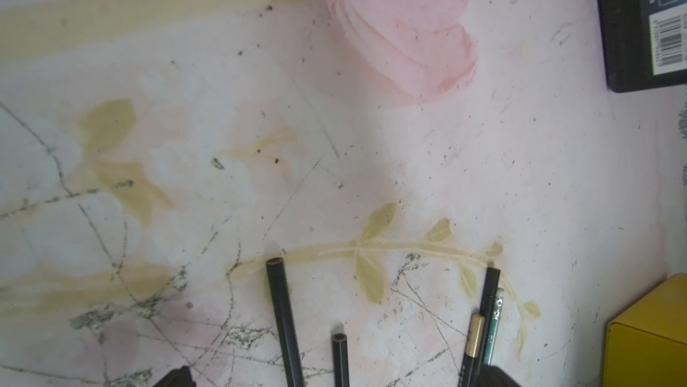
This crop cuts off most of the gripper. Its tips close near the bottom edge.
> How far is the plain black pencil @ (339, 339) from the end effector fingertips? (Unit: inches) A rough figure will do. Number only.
2
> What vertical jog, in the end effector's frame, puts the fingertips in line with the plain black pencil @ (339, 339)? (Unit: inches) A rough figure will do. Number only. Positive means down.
1
